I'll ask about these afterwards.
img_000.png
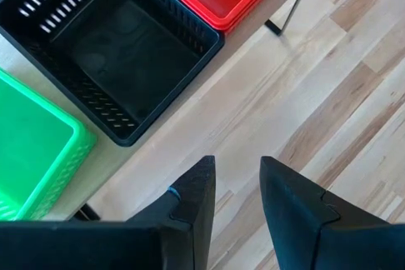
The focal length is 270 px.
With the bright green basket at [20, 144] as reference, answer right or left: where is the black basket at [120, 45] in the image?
Right
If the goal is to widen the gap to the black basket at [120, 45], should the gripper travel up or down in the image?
Down
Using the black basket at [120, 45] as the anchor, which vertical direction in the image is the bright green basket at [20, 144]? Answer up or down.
Down
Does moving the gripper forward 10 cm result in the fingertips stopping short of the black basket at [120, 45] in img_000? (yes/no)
Yes
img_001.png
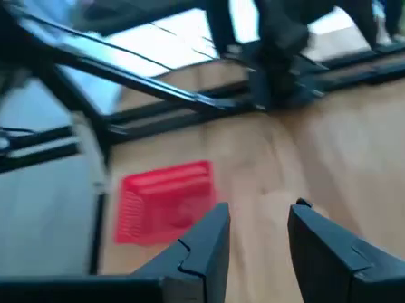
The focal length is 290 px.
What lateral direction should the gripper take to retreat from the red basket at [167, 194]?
Right
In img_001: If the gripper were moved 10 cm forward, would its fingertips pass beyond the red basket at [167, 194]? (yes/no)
No
